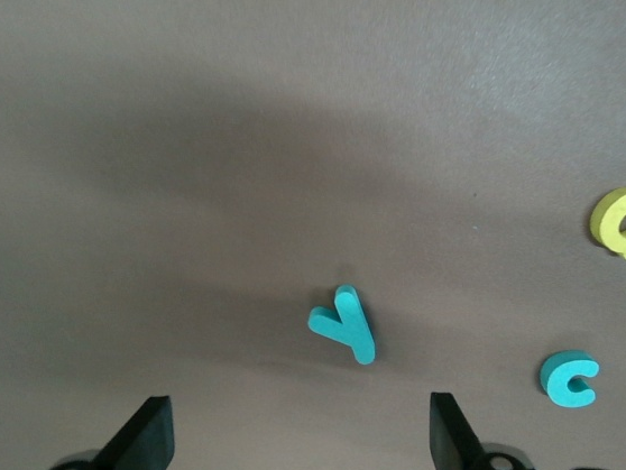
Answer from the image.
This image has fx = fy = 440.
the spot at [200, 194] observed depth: 17.4 centimeters
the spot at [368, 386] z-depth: 19.7 centimeters
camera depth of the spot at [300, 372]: 19.7 centimeters
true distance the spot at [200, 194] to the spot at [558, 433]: 19.6 centimeters
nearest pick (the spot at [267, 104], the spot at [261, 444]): the spot at [267, 104]
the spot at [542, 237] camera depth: 17.0 centimeters
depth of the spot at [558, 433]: 19.9 centimeters
